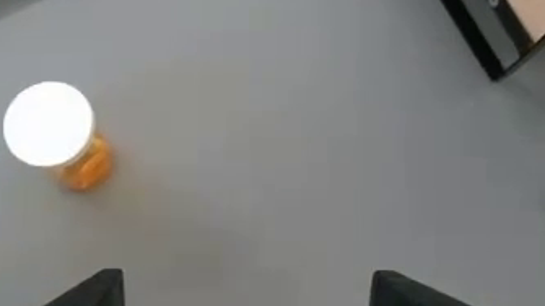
For my lab report, what is the width of the white cap located at <51, 119>? A rough figure will do.
Approx. 2in.

